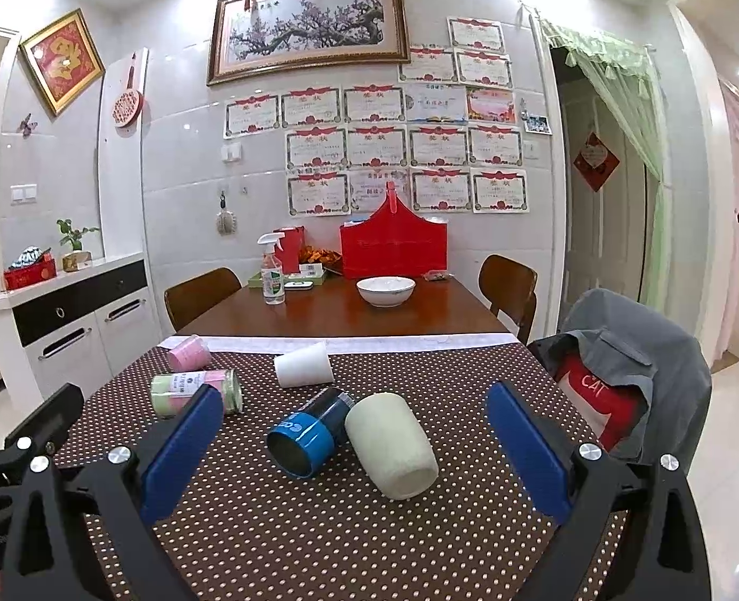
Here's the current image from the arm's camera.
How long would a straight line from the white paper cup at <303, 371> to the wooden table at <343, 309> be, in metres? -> Close to 0.424 metres.
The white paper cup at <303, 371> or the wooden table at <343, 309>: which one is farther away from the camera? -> the wooden table
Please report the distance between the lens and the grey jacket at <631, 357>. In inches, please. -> It's roughly 20.5 inches from the lens.
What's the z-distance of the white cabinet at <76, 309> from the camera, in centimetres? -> The white cabinet at <76, 309> sits about 96.0 centimetres away.
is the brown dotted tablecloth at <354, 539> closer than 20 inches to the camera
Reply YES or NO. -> YES.
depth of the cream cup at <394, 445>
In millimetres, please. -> Maybe 298 millimetres.
